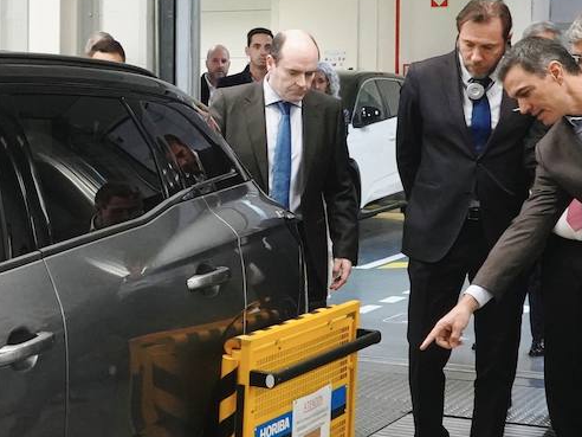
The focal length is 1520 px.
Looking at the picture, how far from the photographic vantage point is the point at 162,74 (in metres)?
9.33

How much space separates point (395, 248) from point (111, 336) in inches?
393

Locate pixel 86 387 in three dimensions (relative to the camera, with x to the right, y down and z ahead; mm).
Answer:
(-437, 363, 3223)

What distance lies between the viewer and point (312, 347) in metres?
4.08

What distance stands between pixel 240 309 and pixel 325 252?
1.96m

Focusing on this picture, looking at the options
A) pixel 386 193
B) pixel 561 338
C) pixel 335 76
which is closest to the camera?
pixel 561 338

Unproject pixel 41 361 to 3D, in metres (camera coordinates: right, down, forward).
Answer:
(-0.50, 0.29, 3.04)

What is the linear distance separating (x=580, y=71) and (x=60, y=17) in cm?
515

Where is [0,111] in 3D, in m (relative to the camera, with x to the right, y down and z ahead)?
(-0.63, -0.23, 3.27)

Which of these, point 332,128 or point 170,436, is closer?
point 170,436

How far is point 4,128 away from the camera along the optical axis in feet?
10.7

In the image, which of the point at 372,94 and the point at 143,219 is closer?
the point at 143,219

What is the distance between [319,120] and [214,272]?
6.44 ft

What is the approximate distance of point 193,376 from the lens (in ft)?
12.4

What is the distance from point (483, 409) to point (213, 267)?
189 cm

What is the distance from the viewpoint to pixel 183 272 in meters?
3.74

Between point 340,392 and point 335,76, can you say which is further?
point 335,76

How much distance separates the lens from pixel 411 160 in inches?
223

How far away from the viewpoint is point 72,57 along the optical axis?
12.1 feet

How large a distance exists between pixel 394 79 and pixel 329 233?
947 centimetres

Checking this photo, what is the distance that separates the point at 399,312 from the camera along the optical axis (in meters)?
9.71

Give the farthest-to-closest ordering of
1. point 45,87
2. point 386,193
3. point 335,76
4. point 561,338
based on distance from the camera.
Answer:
point 386,193 → point 335,76 → point 561,338 → point 45,87

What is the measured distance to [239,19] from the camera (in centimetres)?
2281
